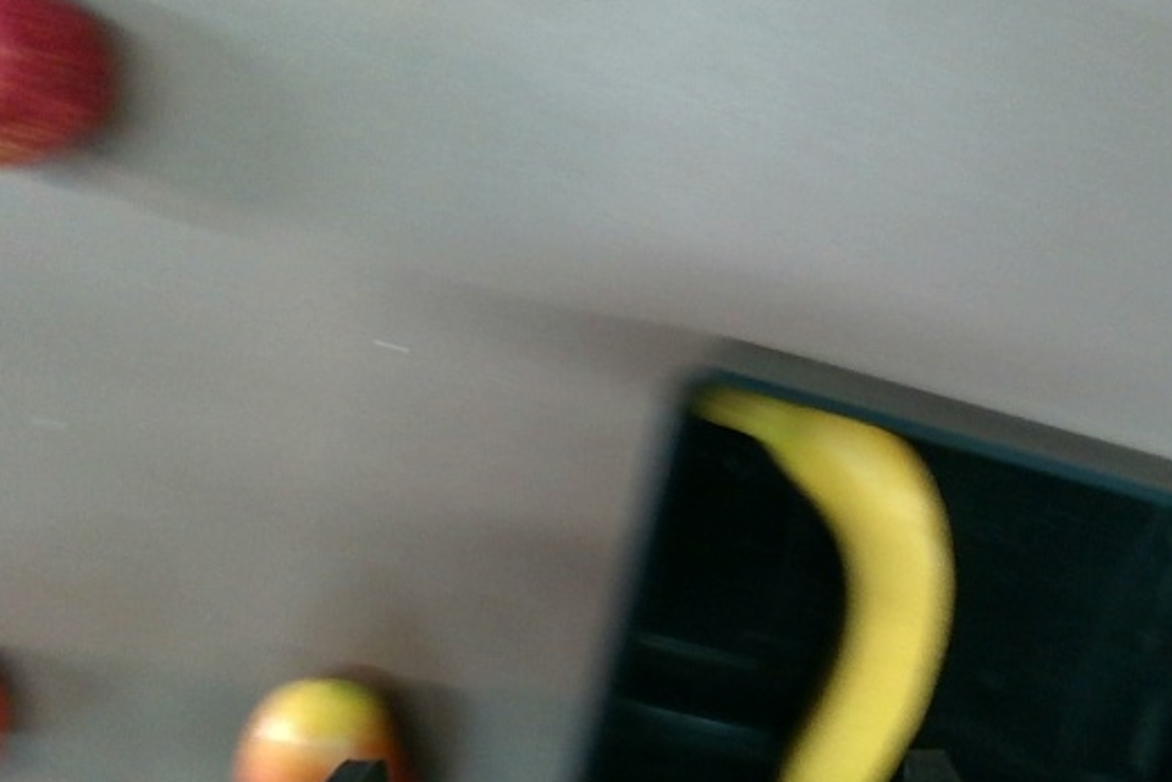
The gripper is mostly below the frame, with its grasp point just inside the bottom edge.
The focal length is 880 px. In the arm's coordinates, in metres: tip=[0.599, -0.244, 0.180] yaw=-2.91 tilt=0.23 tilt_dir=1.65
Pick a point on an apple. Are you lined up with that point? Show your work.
Apple: pixel (48, 57)
Spot straight below the gripper: (696, 455)
Offset right in the picture: about -0.193 m
Offset up in the picture: about 0.144 m
Picture right, in the arm's axes = (cos(yaw), sin(yaw)) = (cos(-2.91), sin(-2.91)) = (-0.973, -0.230)
Picture up, in the arm's axes = (-sin(yaw), cos(yaw)) = (0.230, -0.973)
Move = offset right * picture right + offset up * picture up = -0.193 * (-0.973, -0.230) + 0.144 * (0.230, -0.973) = (0.221, -0.096) m
New position = tip + move = (0.599, -0.244) + (0.221, -0.096) = (0.820, -0.340) m
Distance to move = sqrt(0.221^2 + (-0.096)^2) = 0.241 m
Lined up (within 0.02 m)? 0.241 >= 0.02, so no
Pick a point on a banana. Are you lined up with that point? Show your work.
Banana: pixel (873, 492)
Spot straight below the gripper: (696, 455)
Offset right in the picture: about 0.062 m
Offset up in the picture: about 0.001 m
Picture right, in the arm's axes = (cos(yaw), sin(yaw)) = (cos(-2.91), sin(-2.91)) = (-0.973, -0.230)
Picture up, in the arm's axes = (-sin(yaw), cos(yaw)) = (0.230, -0.973)
Move = offset right * picture right + offset up * picture up = 0.062 * (-0.973, -0.230) + 0.001 * (0.230, -0.973) = (-0.060, -0.015) m
New position = tip + move = (0.599, -0.244) + (-0.060, -0.015) = (0.539, -0.259) m
Distance to move = sqrt((-0.060)^2 + (-0.015)^2) = 0.062 m
Lined up (within 0.02 m)? 0.062 >= 0.02, so no
